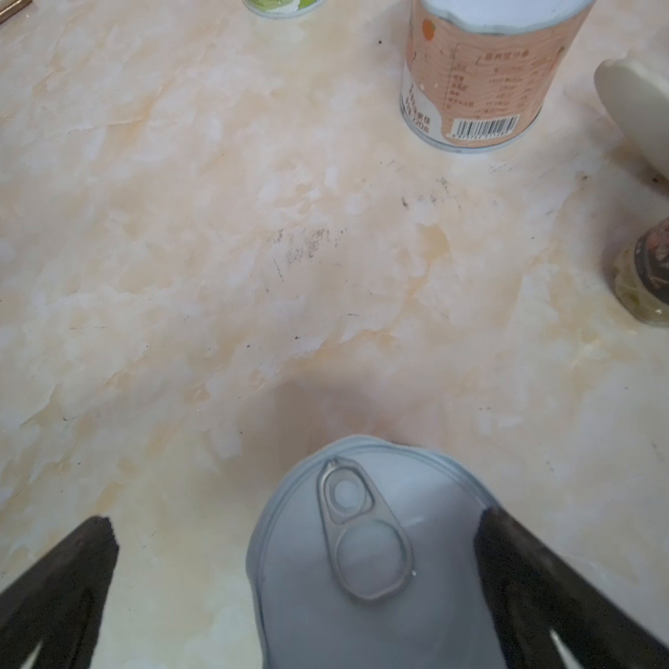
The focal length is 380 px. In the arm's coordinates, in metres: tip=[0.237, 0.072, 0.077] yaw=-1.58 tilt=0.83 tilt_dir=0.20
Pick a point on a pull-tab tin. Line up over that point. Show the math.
Pull-tab tin: at (358, 556)
Going straight down, the gripper lands at: (296, 525)
Gap right in the picture ≈ 0.016 m
Gap up in the picture ≈ -0.007 m
Picture right, in the arm's axes = (cos(yaw), sin(yaw)) = (cos(-1.58), sin(-1.58)) = (-0.009, -1.000)
Picture up, in the arm's axes = (-sin(yaw), cos(yaw)) = (1.000, -0.009)
Move = gap right × picture right + gap up × picture up = 0.016 × (-0.009, -1.000) + (-0.007) × (1.000, -0.009) = (-0.007, -0.016) m
New position = tip + move = (0.237, 0.072) + (-0.007, -0.016) = (0.230, 0.056) m
Distance to move = √((-0.007)² + (-0.016)²) = 0.017 m
Already lined up (within 0.02 m)? 0.017 < 0.02, so yes
